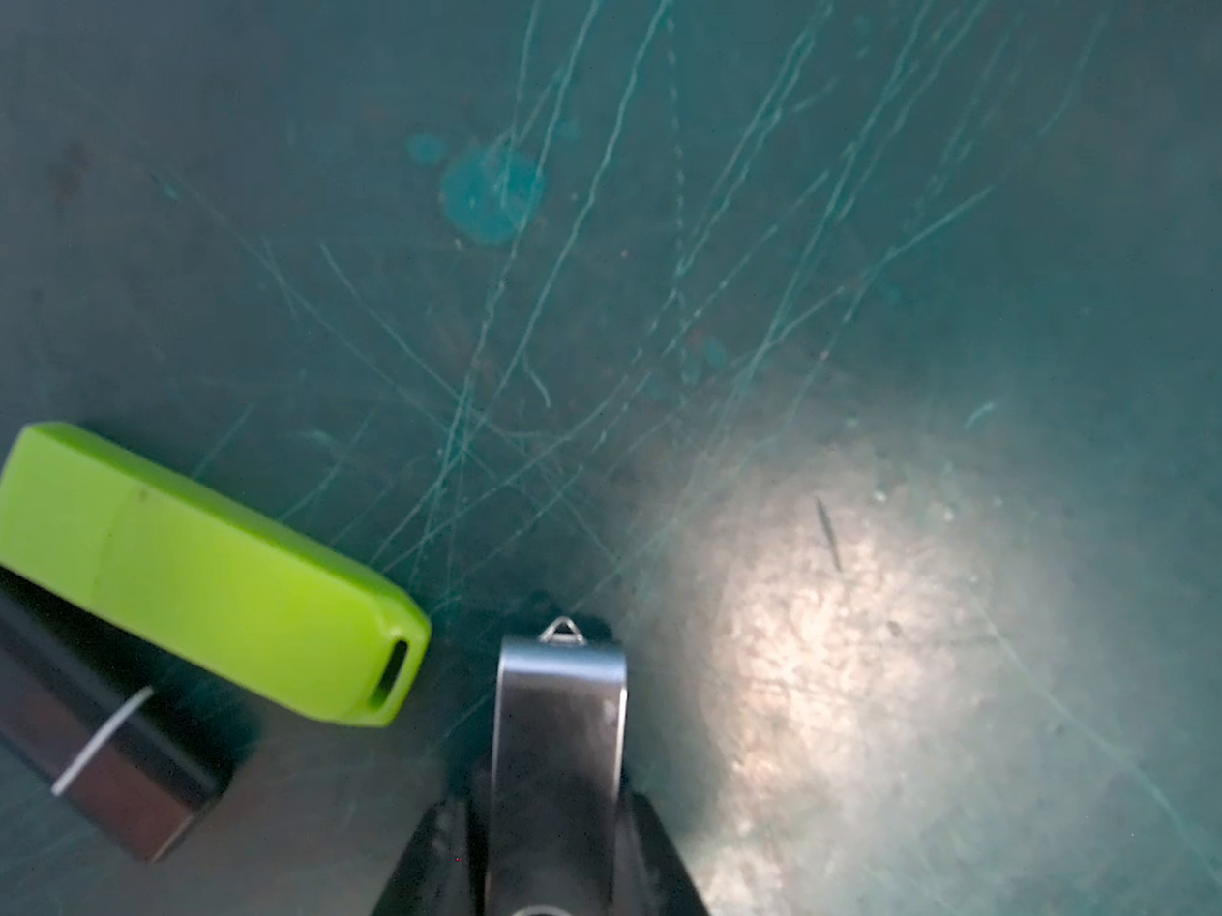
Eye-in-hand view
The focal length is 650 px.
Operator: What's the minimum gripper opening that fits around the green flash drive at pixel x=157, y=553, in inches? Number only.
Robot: 0.8
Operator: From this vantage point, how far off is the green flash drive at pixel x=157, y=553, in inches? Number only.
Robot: 3.3
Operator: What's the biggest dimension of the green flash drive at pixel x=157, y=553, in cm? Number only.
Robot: 5.7
